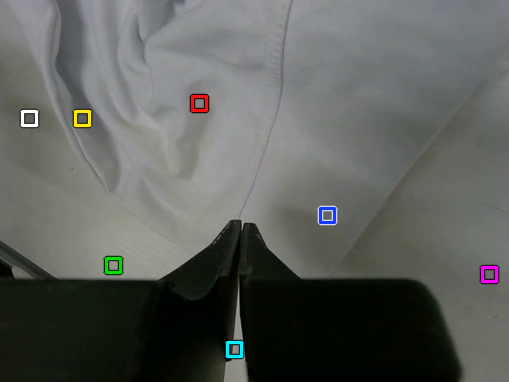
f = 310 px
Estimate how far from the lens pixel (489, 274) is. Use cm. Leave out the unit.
15.5
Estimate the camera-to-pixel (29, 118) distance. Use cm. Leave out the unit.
28.6
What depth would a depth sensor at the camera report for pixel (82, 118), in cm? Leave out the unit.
23.3
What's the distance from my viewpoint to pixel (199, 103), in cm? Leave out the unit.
18.6
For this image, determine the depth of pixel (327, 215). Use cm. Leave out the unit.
18.5
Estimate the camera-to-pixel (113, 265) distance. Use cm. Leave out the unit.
32.0
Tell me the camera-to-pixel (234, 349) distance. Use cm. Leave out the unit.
6.3
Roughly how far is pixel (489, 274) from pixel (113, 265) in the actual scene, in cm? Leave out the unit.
31.3
